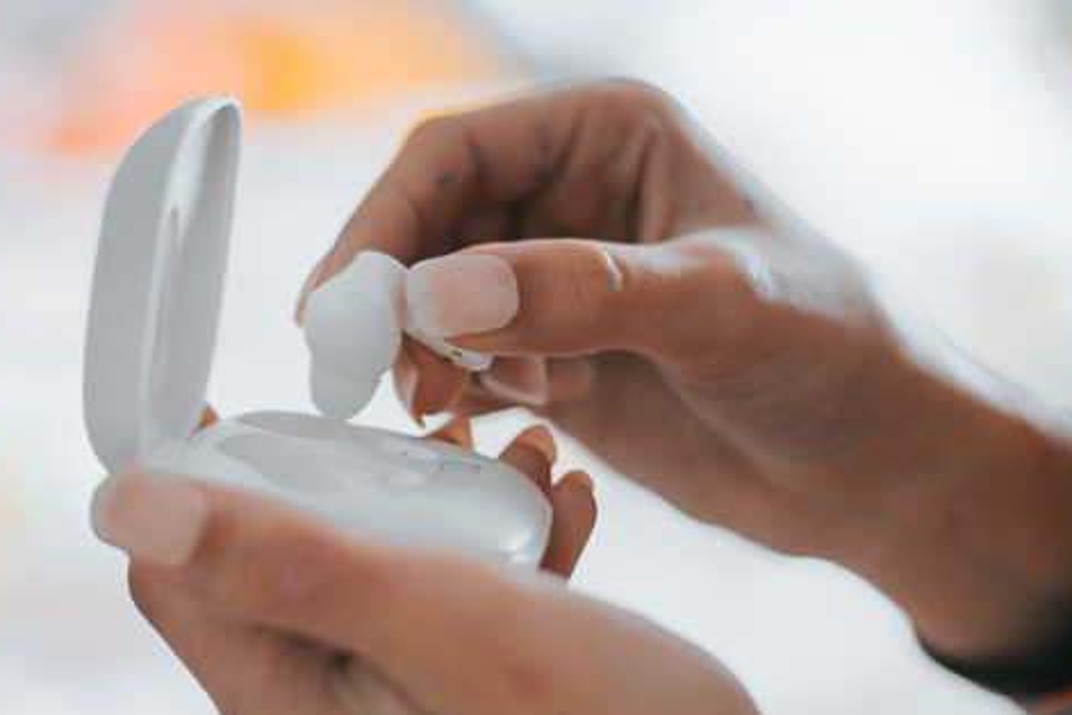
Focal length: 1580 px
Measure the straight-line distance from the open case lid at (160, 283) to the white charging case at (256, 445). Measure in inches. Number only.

1.2

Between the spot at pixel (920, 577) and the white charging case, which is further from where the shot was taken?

spot at pixel (920, 577)

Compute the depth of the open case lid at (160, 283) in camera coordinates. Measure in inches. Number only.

8.8

